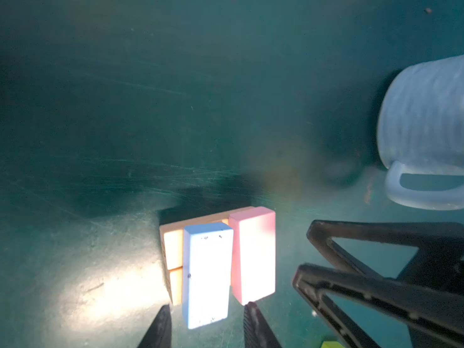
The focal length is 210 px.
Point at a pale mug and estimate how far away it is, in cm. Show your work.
Pixel: (445, 121)
Endpoints: (444, 59), (444, 209)
Apparent size = 209 − 59 = 150 px
Actual size ≈ 12.4 cm
Depth = focal length × actual size / apparent size = 210 × 12.4 / 150 = 17.4 cm
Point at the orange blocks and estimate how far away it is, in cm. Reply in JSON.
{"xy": [173, 255], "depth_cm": 13.5}
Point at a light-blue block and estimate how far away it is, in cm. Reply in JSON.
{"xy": [204, 275], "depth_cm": 12.9}
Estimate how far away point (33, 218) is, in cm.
11.3
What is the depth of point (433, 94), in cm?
17.7
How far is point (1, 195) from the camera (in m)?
0.10
